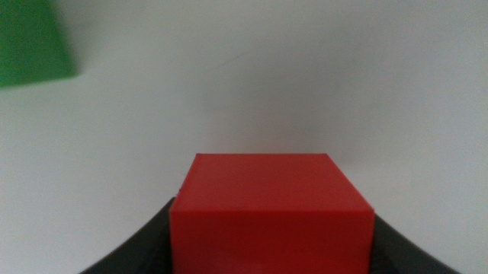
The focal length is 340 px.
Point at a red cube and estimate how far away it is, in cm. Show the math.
Pixel: (271, 215)
Edges: (169, 213), (374, 213)
Size in pixels = 374 − 169 = 205 px
Real size ≈ 5.3 cm
Depth = focal length × real size / size in pixels = 340 × 5.3 / 205 = 8.8 cm
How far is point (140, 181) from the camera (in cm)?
16.9
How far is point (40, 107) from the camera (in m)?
0.156
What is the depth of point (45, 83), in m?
0.153
